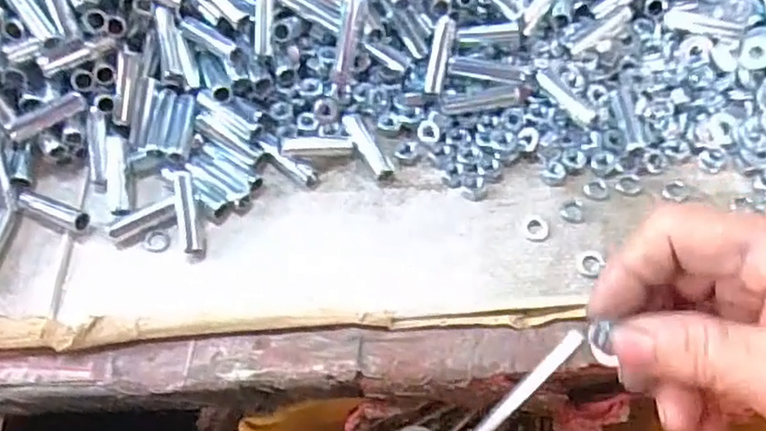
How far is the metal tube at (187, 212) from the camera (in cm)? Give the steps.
Endpoints: (180, 171), (194, 254)
Real size ≈ 4.5 cm
Size in the image = √((194 - 180)² + (254 - 171)²) = 84 px
Focal length ≈ 670 px
Distance = focal length · real size / size in the image = 670 · 4.5 / 84 = 35.9 cm
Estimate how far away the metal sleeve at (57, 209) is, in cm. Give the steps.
Endpoints: (18, 195), (87, 226)
Real size ≈ 4.2 cm
Size in the image = √((87 - 18)² + (226 - 195)²) = 76 px
Distance = focal length · real size / size in the image = 670 · 4.2 / 76 = 37.0 cm
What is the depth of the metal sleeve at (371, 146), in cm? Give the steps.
Endpoints: (345, 115), (387, 176)
Real size ≈ 4.2 cm
Size in the image = √((387 - 345)² + (176 - 115)²) = 74 px
Distance = focal length · real size / size in the image = 670 · 4.2 / 74 = 38.0 cm
